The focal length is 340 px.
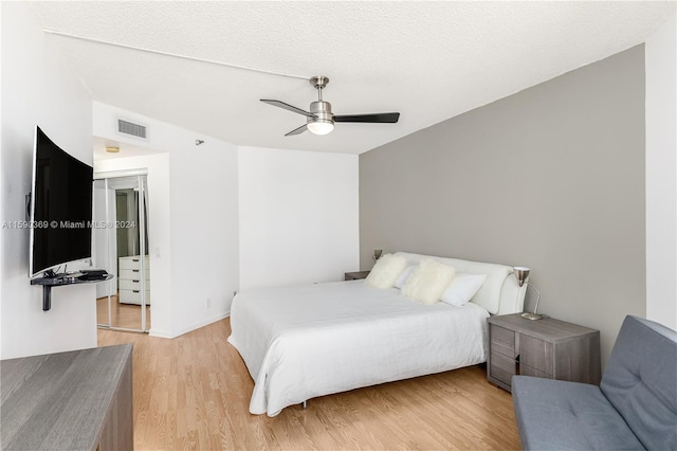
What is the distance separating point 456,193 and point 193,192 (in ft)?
10.9

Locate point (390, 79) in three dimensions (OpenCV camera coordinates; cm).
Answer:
(44, -123, 287)

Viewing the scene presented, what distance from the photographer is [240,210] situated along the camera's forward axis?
17.2 feet

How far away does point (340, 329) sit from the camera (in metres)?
2.53

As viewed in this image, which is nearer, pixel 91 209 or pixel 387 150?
pixel 91 209

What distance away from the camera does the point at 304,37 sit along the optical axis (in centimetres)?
218

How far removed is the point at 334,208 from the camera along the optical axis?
5.91 metres

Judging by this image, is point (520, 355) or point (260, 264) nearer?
point (520, 355)

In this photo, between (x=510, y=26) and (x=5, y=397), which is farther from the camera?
(x=510, y=26)

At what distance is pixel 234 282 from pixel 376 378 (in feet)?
10.5

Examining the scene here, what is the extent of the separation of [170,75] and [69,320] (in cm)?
205

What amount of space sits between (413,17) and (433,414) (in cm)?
262

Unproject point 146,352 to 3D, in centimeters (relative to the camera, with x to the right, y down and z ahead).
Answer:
(-208, 137, 368)

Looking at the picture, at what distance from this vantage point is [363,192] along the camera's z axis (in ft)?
19.5

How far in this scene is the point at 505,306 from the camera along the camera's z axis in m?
3.08

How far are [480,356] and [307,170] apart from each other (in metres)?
3.83

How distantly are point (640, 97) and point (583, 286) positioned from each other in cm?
140

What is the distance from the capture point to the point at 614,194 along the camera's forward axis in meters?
2.48

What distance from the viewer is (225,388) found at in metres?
2.83

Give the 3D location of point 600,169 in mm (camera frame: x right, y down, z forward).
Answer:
(1985, -421, 2572)

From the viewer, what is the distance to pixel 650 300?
7.39 ft

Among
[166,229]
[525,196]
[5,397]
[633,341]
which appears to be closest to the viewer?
[5,397]

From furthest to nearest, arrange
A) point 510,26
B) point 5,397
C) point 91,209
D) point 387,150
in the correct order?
1. point 387,150
2. point 91,209
3. point 510,26
4. point 5,397
